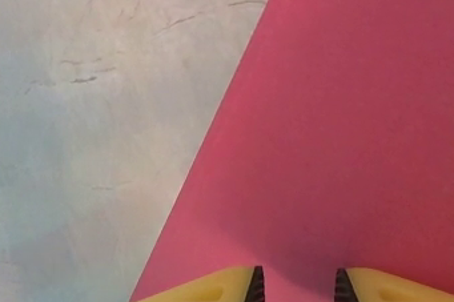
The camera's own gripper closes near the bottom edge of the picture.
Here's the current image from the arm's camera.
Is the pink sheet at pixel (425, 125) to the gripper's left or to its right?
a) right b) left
a) right
